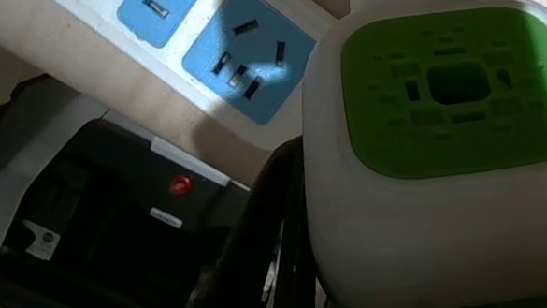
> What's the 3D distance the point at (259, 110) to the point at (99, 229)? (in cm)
Roughly 67.6 centimeters.
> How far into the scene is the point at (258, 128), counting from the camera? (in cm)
The point at (258, 128) sits about 24.4 centimeters away.
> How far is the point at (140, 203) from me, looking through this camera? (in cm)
Depth: 85.7 centimeters.
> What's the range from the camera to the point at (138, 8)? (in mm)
Looks like 246 millimeters.
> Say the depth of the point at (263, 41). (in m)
That's 0.240 meters.
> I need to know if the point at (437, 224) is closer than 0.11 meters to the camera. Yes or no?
yes
